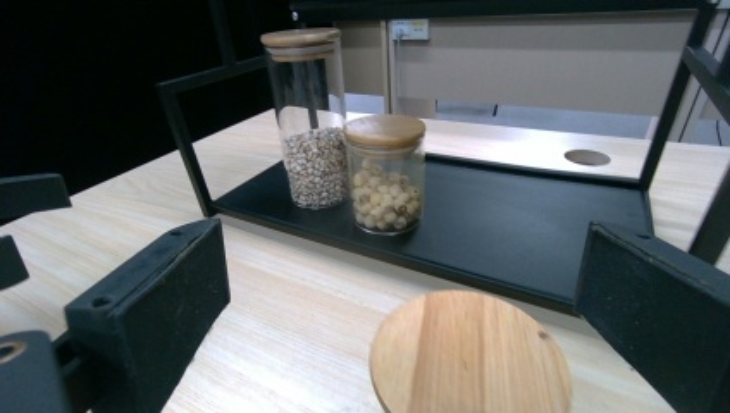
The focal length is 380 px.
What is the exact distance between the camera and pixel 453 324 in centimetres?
17.5

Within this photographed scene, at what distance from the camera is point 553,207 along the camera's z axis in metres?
0.39

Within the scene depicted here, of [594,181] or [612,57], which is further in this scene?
[612,57]

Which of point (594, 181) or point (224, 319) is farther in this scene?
point (594, 181)

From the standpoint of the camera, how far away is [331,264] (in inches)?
13.40

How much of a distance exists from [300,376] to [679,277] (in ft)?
0.74

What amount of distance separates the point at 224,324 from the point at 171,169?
362 mm

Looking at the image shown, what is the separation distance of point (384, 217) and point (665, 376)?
26.8 cm

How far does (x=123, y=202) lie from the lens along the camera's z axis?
47.5 centimetres

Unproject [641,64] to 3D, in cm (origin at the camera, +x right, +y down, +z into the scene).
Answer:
(112.3, -57.8, 150.9)

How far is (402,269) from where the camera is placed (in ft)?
1.08

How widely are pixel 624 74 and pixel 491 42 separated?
0.57 meters

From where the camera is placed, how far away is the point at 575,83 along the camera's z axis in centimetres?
164.6

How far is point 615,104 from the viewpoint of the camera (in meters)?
1.61

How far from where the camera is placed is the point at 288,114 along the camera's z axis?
1.152ft

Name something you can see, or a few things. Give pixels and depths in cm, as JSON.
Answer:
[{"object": "wooden lid", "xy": [470, 353], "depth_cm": 16.1}]

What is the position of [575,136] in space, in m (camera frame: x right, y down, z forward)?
(0.322, -0.107, 0.569)

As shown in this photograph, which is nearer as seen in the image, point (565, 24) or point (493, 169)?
point (493, 169)
